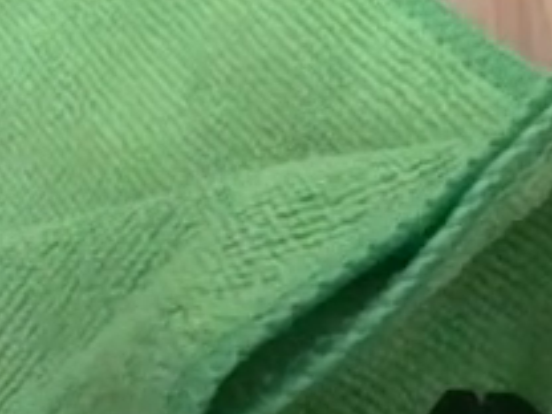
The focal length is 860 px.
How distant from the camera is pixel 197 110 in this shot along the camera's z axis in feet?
0.486

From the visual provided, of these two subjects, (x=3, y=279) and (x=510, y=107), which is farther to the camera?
(x=3, y=279)

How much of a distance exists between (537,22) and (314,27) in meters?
0.035

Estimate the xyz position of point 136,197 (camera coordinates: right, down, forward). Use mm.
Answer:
(-22, -1, 148)

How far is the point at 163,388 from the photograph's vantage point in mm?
125

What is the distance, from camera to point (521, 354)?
0.111 m

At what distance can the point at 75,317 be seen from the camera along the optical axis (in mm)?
142

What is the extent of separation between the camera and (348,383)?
121 millimetres

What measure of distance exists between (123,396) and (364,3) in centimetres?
7.0

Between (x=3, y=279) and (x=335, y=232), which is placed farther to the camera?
(x=3, y=279)

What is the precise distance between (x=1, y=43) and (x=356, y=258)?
9.1 centimetres

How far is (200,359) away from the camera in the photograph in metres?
0.122

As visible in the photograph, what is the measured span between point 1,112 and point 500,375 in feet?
0.346

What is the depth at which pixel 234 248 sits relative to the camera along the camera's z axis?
129mm

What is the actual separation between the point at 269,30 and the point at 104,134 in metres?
0.034

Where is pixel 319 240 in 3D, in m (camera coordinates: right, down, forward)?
(0.007, 0.005, 0.121)

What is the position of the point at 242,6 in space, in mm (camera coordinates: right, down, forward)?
(-5, -33, 148)

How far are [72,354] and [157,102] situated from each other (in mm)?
44

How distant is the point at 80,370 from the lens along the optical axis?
136 mm

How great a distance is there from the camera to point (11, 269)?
0.488 ft
